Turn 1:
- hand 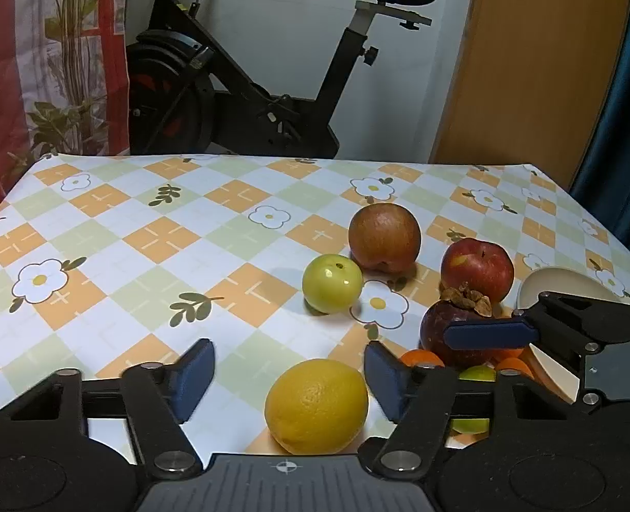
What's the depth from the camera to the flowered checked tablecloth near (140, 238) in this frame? 33.2 centimeters
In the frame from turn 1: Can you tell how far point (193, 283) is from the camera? 30.1 centimeters
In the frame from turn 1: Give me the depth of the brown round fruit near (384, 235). 31.5 centimeters
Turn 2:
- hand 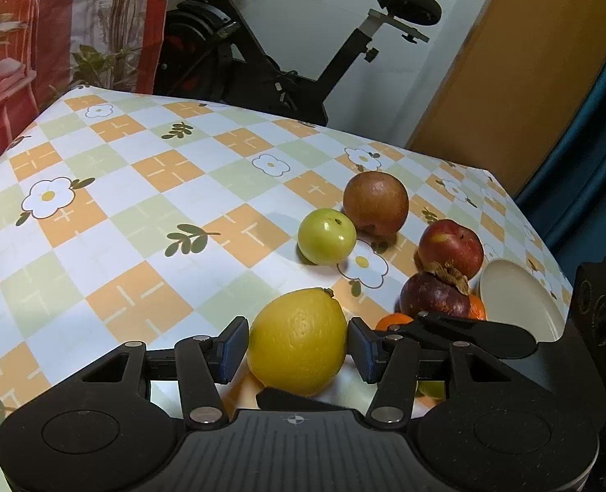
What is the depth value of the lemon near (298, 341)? 14.0 centimeters
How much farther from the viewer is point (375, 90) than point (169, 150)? 82.0 centimeters
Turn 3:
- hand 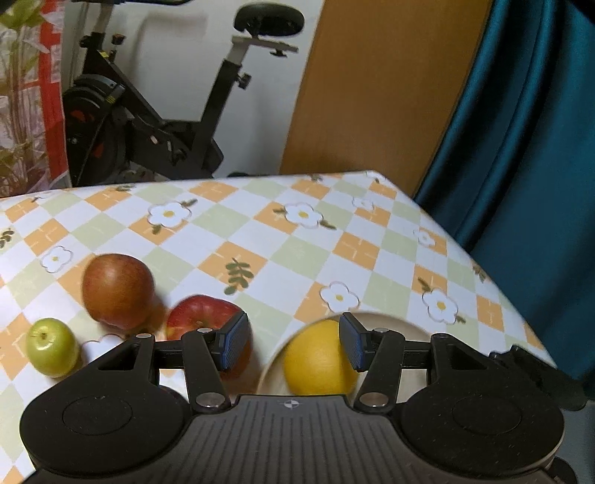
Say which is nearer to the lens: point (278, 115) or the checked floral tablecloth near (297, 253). the checked floral tablecloth near (297, 253)
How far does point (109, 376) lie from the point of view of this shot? 6.0 centimeters
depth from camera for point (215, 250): 29.2 centimeters
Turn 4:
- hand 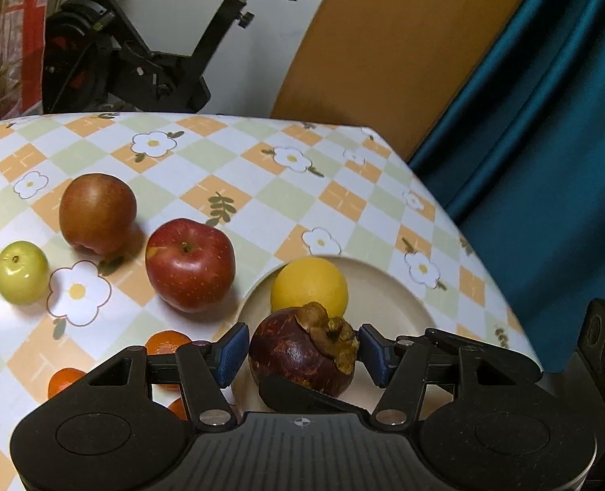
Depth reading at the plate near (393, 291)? 26.9 centimeters
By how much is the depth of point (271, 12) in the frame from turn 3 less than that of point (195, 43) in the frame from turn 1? 44.9 centimeters
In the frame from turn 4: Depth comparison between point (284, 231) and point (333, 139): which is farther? point (333, 139)
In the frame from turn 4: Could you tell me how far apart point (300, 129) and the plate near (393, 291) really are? 30.6 centimeters
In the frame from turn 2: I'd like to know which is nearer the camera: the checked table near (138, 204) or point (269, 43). the checked table near (138, 204)
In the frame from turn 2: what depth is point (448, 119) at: 59.0 centimeters
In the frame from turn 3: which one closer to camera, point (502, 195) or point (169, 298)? point (169, 298)
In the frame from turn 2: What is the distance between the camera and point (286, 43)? 105.1 centimeters
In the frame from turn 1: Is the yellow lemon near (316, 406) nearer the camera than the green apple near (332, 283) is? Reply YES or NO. YES
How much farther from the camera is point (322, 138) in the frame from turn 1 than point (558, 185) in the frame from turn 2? 51.9 centimeters
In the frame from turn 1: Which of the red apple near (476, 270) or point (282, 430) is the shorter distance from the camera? point (282, 430)
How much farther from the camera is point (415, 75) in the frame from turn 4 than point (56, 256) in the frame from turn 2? 29.8 centimeters
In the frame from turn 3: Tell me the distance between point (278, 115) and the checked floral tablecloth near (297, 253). 91.2 centimeters
